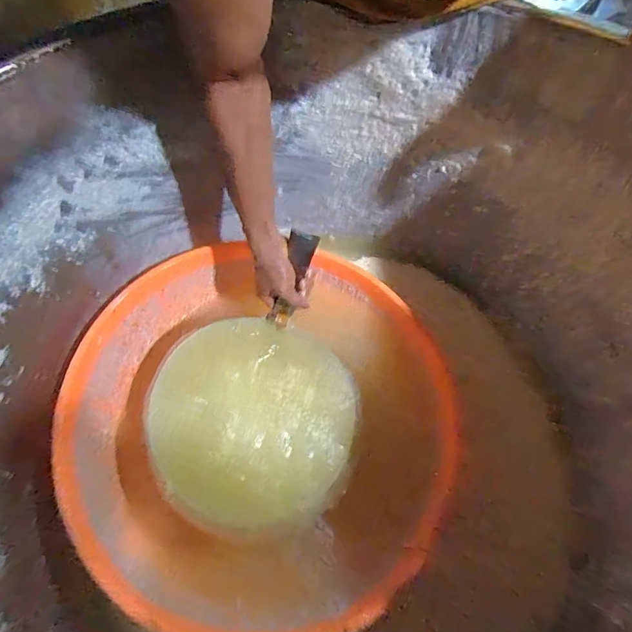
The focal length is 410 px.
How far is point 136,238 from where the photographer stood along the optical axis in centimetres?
62.7

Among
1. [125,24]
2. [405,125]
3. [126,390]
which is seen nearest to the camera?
[125,24]

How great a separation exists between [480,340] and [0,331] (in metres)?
0.69

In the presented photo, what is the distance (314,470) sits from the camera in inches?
22.55

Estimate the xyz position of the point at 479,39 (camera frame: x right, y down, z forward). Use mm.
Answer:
(184, -315, 465)

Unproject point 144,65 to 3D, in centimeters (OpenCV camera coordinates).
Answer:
(-21.2, -30.9, 47.7)

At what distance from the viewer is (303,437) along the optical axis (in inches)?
23.24

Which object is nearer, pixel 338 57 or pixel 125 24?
pixel 125 24

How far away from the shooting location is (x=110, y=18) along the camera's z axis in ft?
1.39

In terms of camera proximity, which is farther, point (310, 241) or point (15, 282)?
point (310, 241)

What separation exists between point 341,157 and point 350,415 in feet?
1.32

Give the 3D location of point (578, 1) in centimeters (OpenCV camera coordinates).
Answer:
(24.9, -30.1, 39.7)

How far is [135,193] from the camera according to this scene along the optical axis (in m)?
0.57

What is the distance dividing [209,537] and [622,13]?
0.76 meters

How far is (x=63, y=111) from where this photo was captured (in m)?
0.42

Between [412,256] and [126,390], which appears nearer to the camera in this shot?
[126,390]

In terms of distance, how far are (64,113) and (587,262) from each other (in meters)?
0.66

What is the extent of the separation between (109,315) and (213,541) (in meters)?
0.36

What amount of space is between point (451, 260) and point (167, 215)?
48.9 centimetres

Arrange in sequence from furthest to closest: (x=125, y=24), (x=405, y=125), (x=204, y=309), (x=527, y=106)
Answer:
1. (x=204, y=309)
2. (x=405, y=125)
3. (x=527, y=106)
4. (x=125, y=24)

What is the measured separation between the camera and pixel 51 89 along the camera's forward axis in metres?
0.40

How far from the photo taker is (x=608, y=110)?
0.44 meters

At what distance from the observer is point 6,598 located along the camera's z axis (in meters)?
0.40
